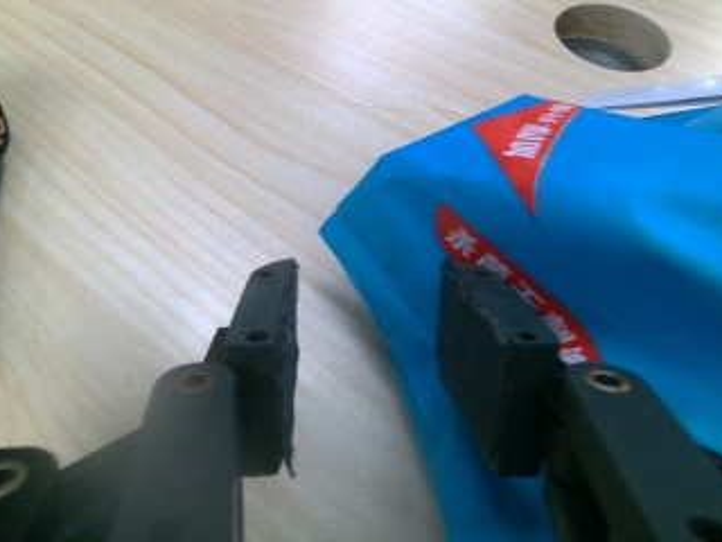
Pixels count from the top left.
farthest of point (147, 315) and point (253, 134) = point (253, 134)
point (409, 432) camera distance (millimetres) = 126
point (418, 62)/point (398, 342) farther from lens = point (418, 62)
point (86, 373) depth from viewpoint (millimetres) = 126
point-to-point distance point (86, 373)–point (253, 134) (millimetres) = 98
point (515, 315) camera depth (millimetres) = 75
true distance point (398, 342) to point (515, 315) (millimetres) = 45
